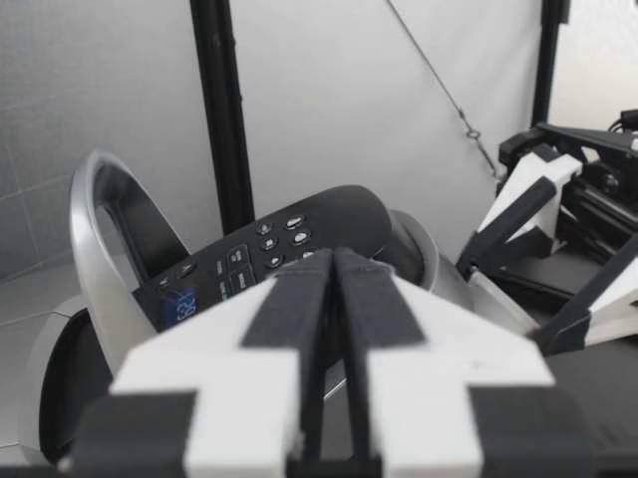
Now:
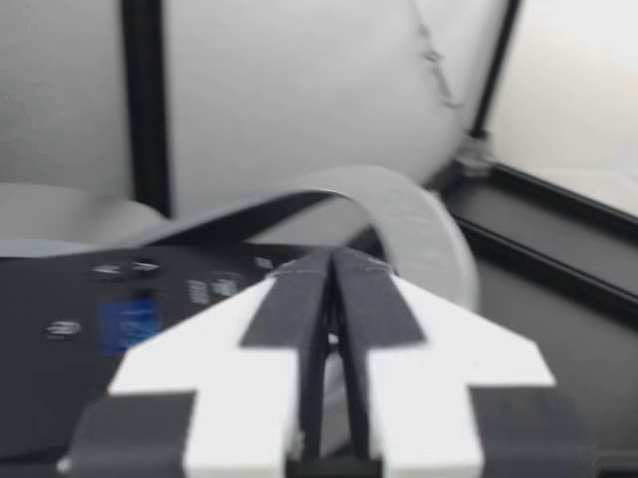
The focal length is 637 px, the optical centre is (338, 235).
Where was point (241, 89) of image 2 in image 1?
[308, 176]
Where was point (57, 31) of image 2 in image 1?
[167, 144]
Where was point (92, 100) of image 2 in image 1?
[194, 193]
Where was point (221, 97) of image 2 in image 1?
[293, 183]
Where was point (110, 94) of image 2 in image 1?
[207, 188]
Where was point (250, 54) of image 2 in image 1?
[313, 147]
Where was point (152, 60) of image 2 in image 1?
[237, 158]
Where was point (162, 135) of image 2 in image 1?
[249, 217]
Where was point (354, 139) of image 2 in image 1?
[410, 212]
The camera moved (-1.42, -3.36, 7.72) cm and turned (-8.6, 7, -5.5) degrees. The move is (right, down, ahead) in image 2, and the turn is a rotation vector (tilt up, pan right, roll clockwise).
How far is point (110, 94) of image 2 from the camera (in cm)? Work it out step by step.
Match in image 1: (207, 188)
Lens distortion: small
With the camera's turn undone = (207, 188) rotated by (8.6, -7, 5.5) degrees = (129, 70)
Disparity in y = 70 − 94 = -24 px
Pixels from centre = 70 − 235 = -165 px
Depth = (focal length × move down − pixels from centre × move ahead) / disparity = (637 × (-3.36) − (-165) × 7.72) / (-24) = (-2140.32 − (-1273.8)) / (-24) = -866.52 / (-24) = 36.1 cm
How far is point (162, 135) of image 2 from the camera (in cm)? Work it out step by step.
Match in image 1: (249, 217)
Lens distortion: small
With the camera's turn undone = (249, 217) rotated by (8.6, -7, 5.5) degrees = (173, 106)
Disparity in y = 106 − 135 = -29 px
Pixels from centre = 106 − 235 = -129 px
Depth = (focal length × move down − pixels from centre × move ahead) / disparity = (637 × (-3.36) − (-129) × 7.72) / (-29) = (-2140.32 − (-995.88)) / (-29) = -1144.44 / (-29) = 39.5 cm
